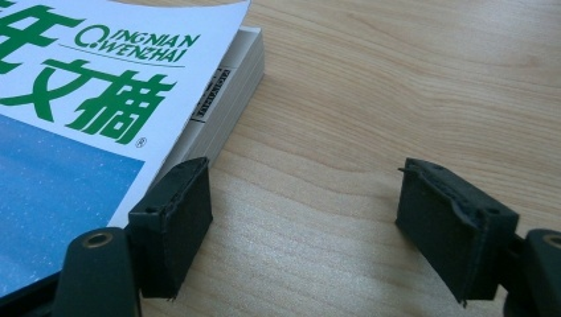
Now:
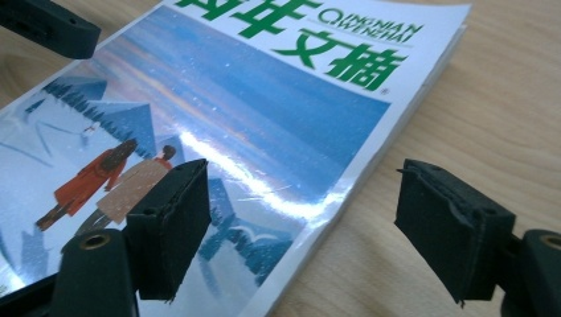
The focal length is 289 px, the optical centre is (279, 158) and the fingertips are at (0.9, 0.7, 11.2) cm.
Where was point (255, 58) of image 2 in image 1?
out of view
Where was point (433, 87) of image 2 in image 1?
[243, 111]
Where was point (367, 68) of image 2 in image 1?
[126, 107]
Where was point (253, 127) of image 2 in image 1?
out of view
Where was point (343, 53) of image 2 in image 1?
[98, 89]
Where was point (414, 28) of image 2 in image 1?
[190, 39]
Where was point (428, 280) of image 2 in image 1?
out of view
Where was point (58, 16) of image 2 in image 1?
out of view
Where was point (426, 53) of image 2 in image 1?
[197, 74]
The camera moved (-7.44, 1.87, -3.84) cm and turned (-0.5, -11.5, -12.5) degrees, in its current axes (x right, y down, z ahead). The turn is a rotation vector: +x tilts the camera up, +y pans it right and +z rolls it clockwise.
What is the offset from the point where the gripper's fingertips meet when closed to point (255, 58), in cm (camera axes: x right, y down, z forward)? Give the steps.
Match in image 1: out of view, so can't triangulate
Estimated depth ≈ 16.5 cm
Right of the camera = (x - centre x) × depth / focal length = (255 - 279) × 16.5 / 289 = -1.4 cm
Down from the camera = (y - centre y) × depth / focal length = (58 - 158) × 16.5 / 289 = -5.7 cm
Offset = (right, down, depth) - fingertips = (-1.4, -5.7, 16.5) - (0.9, 0.7, 11.2) = (-2.3, -6.4, 5.3) cm
Between the fingers? no
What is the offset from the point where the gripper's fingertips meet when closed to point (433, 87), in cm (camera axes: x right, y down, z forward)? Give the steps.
Match in image 1: (243, 111)
Lens distortion: small
Corrected for the turn = (243, 111) rotated by (0.5, 11.5, 12.5) degrees = (312, 108)
Parallax in x = 312 - 433 = -121 px
Pixels from centre = 312 - 279 = 33 px
Depth = (focal length × move right - pixels from centre × move ahead) / parallax = (289 × (-7.44) - 33 × (-3.84)) / (-121) = (-2150.16 - (-126.72)) / (-121) = -2023.44 / (-121) = 16.7 cm
Right of the camera = (x - centre x) × depth / focal length = (433 - 279) × 16.7 / 289 = 8.9 cm
Down from the camera = (y - centre y) × depth / focal length = (87 - 158) × 16.7 / 289 = -4.1 cm
Offset = (right, down, depth) - fingertips = (8.9, -4.1, 16.7) - (0.9, 0.7, 11.2) = (8.0, -4.8, 5.5) cm
Between the fingers? no
